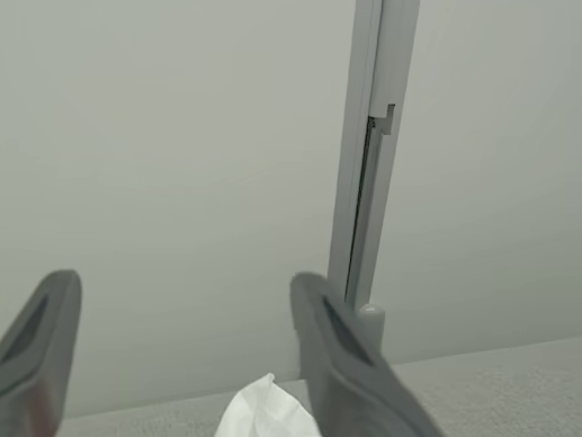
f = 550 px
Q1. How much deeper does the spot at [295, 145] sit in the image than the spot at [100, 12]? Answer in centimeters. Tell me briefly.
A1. Roughly 11.1 cm farther from the camera.

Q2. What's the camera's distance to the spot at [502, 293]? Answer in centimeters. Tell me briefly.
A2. 77.3 cm, roughly.

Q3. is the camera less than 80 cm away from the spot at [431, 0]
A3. Yes.

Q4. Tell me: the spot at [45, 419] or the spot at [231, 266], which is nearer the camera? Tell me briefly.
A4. Looks like the spot at [45, 419].

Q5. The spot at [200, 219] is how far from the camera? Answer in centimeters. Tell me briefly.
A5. Roughly 59.8 cm from the viewpoint.

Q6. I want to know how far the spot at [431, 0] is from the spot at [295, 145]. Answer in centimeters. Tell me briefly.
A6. They're about 19.4 cm apart.

